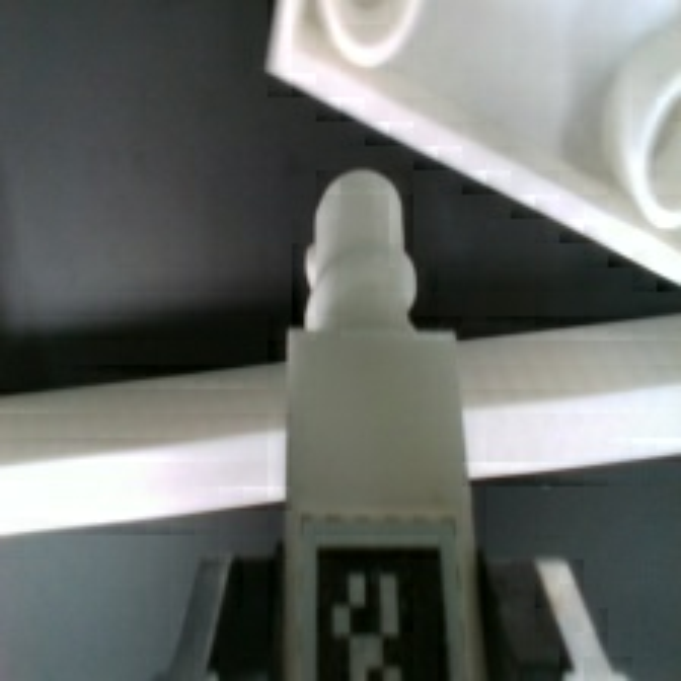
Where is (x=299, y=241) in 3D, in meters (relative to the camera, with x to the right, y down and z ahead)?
(-0.020, -0.022, 0.204)

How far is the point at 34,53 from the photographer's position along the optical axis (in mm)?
180

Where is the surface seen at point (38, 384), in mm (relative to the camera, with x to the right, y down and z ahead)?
(-140, 13, 220)

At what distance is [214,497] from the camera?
20.1cm

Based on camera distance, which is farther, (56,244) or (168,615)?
(168,615)

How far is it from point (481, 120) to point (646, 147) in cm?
5.5

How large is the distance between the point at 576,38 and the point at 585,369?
0.075 m

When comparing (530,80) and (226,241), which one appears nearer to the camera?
(530,80)

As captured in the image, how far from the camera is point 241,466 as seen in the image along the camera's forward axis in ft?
0.648

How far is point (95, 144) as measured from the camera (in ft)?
0.623

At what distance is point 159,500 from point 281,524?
0.066 meters

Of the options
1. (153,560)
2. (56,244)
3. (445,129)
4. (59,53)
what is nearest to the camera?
(445,129)

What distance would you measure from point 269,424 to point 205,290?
0.044 metres

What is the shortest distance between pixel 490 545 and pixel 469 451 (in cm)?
7.1

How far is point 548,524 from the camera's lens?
251mm

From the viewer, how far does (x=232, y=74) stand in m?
0.184

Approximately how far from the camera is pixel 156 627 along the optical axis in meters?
0.265

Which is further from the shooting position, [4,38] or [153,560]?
[153,560]

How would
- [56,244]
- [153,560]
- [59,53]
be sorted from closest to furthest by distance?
[59,53], [56,244], [153,560]

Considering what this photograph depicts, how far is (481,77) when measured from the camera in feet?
0.595

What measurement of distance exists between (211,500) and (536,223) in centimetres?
15.2

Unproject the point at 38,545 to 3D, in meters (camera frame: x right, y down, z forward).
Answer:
(-0.158, 0.061, 0.247)

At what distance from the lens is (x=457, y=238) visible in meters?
0.205
